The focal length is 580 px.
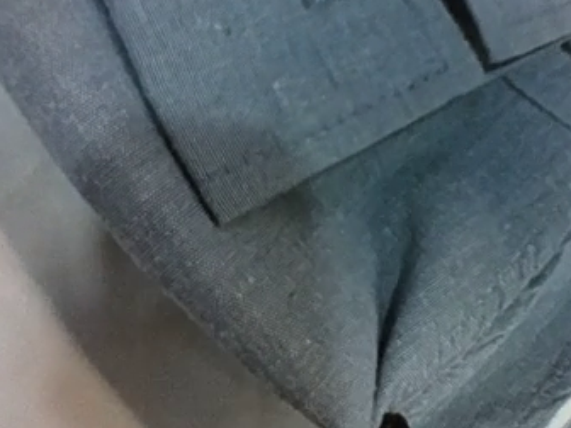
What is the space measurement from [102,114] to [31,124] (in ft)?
0.044

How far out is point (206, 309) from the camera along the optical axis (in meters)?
0.095

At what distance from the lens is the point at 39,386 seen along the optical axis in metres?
0.106

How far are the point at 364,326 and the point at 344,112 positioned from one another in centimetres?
3.7

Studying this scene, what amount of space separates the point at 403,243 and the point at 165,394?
0.186ft

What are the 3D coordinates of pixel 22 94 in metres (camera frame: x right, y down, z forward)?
(-0.044, -0.018, 0.088)

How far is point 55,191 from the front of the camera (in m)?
0.103

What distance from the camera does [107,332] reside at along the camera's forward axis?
109 mm

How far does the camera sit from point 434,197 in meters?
0.107

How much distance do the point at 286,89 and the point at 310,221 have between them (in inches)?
0.89

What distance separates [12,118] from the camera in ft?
0.326

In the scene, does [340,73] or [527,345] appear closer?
[340,73]

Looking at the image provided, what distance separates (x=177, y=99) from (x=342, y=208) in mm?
34

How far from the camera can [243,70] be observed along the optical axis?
93mm

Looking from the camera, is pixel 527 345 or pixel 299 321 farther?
pixel 527 345

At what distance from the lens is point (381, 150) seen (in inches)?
4.11

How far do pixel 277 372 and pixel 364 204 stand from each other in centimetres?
3.4

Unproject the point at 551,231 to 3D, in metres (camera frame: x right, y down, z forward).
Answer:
(0.054, 0.005, 0.109)

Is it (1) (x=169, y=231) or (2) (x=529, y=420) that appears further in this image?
(2) (x=529, y=420)

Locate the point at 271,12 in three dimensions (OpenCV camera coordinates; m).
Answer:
(-0.003, -0.034, 0.094)

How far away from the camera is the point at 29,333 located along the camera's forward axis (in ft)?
0.342
